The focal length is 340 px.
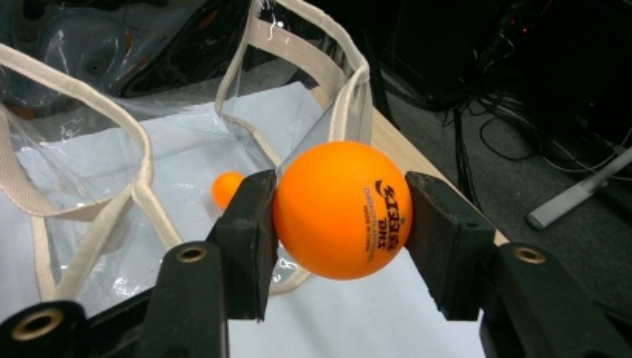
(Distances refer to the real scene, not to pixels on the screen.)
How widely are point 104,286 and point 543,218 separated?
4.529ft

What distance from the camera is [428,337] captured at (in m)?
0.307

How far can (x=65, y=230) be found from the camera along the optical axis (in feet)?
1.030

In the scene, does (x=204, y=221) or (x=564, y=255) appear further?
(x=564, y=255)

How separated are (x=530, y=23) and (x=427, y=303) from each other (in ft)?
5.555

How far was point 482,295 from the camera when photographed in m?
0.071

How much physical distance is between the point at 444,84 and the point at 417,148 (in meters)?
0.382

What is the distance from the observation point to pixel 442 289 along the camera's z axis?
0.245ft

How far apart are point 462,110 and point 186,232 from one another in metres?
1.559

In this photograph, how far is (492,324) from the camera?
0.067 metres

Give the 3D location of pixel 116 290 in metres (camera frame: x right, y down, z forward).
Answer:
(-0.174, 0.098, 0.291)

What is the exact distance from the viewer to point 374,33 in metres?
1.437

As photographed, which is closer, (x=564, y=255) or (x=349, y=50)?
(x=349, y=50)

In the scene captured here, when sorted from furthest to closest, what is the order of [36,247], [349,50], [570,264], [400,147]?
[570,264], [400,147], [36,247], [349,50]

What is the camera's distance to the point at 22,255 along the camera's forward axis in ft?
0.972

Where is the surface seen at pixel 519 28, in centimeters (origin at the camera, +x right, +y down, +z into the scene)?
(93.5, -69.1, 153.4)

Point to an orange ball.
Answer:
[342,209]

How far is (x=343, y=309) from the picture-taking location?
0.312m
